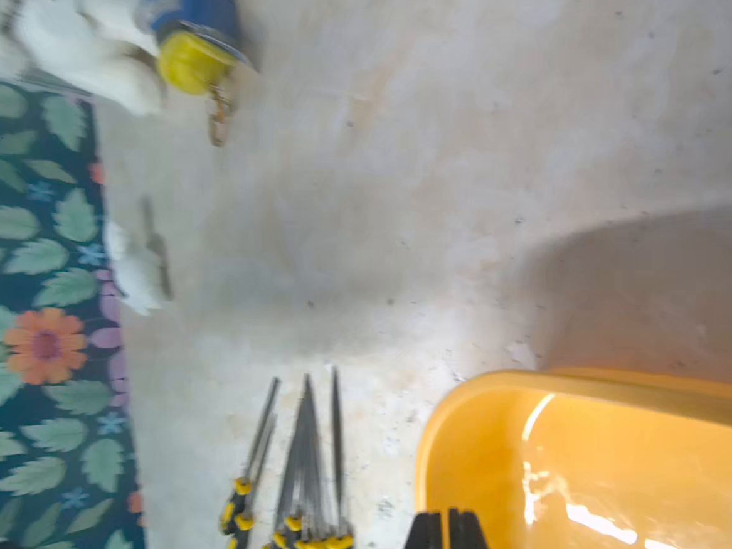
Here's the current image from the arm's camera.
pixel <596, 123> depth from viewpoint	17.3 cm
pixel <310, 527> depth from viewpoint	34.6 cm
range to pixel <191, 157>	48.9 cm
camera range to pixel <37, 456>	69.8 cm
sensor-to-pixel <444, 506> distance	17.1 cm
